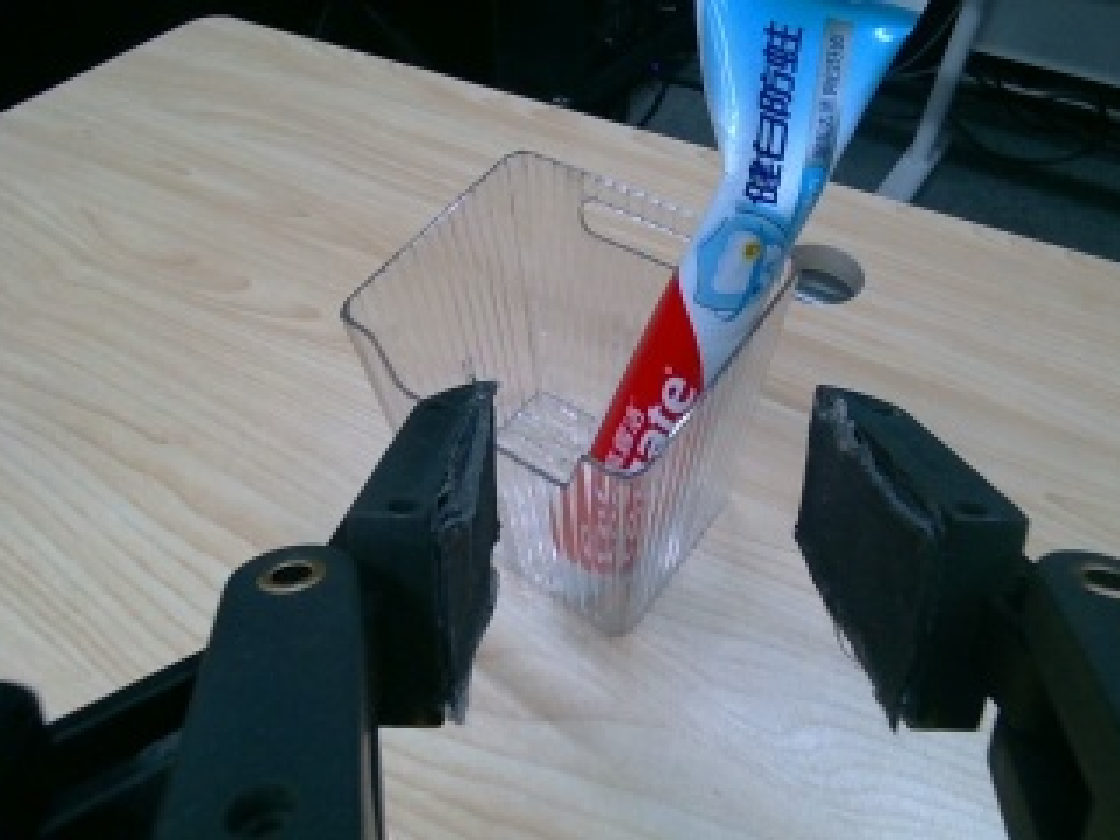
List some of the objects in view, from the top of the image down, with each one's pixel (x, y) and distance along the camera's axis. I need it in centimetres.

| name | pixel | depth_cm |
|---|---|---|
| toothpaste tube | [789, 82] | 17.9 |
| clear plastic container | [540, 281] | 29.5 |

